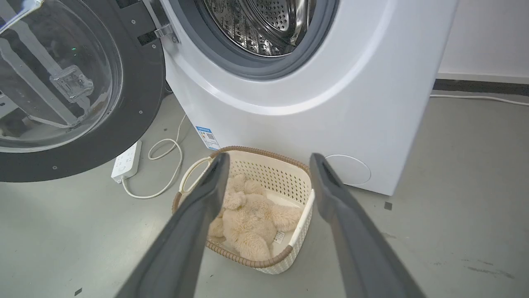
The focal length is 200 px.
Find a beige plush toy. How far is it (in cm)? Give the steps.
Position in the image: (254, 217)
Endpoints: (234, 247), (265, 197)
Size in the image = √((265 - 234)² + (247 - 197)²) = 59 px
True size ≈ 12.6 cm
Distance = focal length × true size / size in the image = 200 × 12.6 / 59 = 42.7 cm
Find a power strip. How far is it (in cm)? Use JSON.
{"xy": [127, 160], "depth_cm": 86.0}
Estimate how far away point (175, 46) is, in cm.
49.1
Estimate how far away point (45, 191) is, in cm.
91.5
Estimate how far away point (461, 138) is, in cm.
57.9
